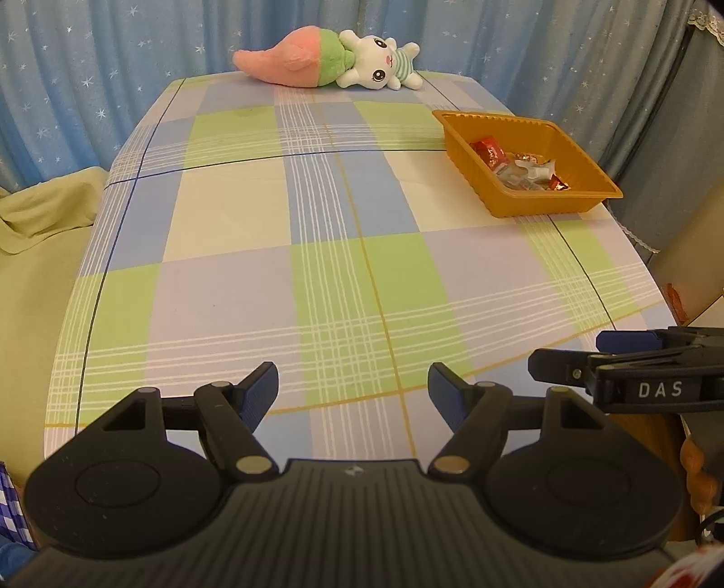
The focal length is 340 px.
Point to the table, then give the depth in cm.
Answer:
(254, 290), 32.2 cm

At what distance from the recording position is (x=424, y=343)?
12.00 inches

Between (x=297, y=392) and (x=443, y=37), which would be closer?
(x=297, y=392)

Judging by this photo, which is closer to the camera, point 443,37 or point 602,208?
point 602,208

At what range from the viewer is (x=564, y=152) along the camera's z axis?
49.2 cm

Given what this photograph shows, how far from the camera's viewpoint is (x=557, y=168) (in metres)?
0.515

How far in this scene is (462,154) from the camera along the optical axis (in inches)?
17.10

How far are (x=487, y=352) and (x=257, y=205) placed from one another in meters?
0.307

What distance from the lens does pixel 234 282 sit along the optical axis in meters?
0.325

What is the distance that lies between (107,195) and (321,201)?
12.81 inches

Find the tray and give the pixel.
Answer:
(550, 204)

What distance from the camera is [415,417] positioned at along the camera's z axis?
263mm

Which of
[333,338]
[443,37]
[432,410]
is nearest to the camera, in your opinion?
[432,410]

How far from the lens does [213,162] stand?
439mm

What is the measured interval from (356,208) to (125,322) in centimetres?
29.4

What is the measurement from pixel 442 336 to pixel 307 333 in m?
0.126

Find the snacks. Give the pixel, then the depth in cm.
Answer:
[521,170], 46.0 cm

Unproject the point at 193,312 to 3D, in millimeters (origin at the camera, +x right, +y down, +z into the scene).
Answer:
(-155, 25, 300)

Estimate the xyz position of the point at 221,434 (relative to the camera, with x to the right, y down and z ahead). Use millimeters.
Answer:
(-31, 35, 70)

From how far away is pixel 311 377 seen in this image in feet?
0.910
